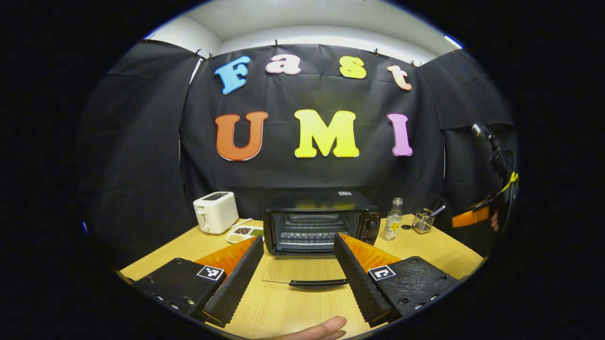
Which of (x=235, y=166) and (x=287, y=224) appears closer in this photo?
(x=287, y=224)

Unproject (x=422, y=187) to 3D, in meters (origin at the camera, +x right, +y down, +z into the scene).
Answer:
(0.728, 0.101, 0.679)

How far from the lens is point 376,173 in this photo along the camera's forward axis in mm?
722

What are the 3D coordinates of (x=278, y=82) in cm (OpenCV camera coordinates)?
(-12.6, -59.7, 72.6)

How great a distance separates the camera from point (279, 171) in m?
0.761

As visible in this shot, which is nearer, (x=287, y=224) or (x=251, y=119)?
(x=287, y=224)

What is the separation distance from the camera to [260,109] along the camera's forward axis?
0.742 metres

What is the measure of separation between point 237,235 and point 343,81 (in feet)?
3.519

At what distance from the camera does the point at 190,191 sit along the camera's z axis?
727 mm

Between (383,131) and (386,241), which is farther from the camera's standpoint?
(383,131)

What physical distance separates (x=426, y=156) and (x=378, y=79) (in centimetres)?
62.3

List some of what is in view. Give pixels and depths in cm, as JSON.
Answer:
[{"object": "white toaster", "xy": [216, 212], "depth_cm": 50.2}, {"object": "door handle", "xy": [317, 283], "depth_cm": 28.1}, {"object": "divided snack dish", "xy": [243, 232], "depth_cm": 55.0}, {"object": "black electric oven", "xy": [316, 229], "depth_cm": 54.1}]

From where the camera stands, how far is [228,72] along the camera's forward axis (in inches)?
27.36

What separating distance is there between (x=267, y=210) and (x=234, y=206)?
0.371 m

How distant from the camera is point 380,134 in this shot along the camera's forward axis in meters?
0.712

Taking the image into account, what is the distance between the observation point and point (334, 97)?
29.45 inches

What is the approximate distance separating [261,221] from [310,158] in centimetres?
44.1

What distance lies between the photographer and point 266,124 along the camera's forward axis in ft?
2.459
